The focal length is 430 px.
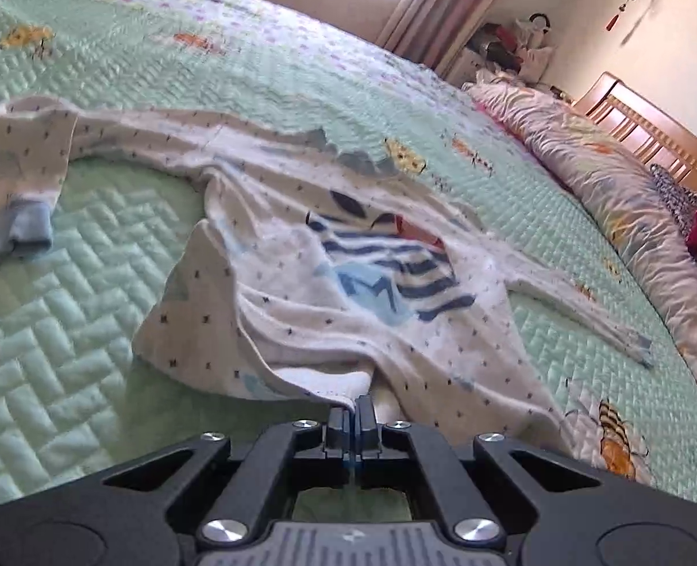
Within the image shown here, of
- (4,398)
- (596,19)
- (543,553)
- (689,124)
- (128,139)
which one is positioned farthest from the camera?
(596,19)

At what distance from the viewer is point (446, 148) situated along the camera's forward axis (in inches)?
30.88

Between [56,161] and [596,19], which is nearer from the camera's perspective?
[56,161]

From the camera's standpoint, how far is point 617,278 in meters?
0.819

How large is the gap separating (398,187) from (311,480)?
0.452 m

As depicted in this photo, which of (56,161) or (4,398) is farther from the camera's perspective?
(56,161)

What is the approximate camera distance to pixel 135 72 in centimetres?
43.6

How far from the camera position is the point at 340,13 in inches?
83.07

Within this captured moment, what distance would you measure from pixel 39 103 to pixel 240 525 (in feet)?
1.181

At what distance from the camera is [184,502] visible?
0.215 ft

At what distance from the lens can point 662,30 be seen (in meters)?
1.417

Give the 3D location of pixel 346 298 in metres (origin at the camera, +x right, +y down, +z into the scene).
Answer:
(-0.002, 0.010, 0.287)

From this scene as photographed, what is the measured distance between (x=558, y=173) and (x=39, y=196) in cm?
135.5

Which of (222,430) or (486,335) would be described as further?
(486,335)

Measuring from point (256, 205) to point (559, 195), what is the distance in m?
1.011

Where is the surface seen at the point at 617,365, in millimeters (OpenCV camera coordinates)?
(359, 106, 484)

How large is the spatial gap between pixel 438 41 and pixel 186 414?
2.593m

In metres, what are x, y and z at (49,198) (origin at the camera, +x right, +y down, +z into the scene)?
(-0.198, -0.059, 0.232)

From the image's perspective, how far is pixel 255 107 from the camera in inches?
19.90

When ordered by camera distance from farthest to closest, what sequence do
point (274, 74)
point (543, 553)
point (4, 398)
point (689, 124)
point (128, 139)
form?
point (689, 124) > point (274, 74) > point (128, 139) > point (4, 398) > point (543, 553)

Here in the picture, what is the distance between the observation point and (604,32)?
1763 millimetres

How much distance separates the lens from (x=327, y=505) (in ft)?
0.632

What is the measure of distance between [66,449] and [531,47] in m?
2.782
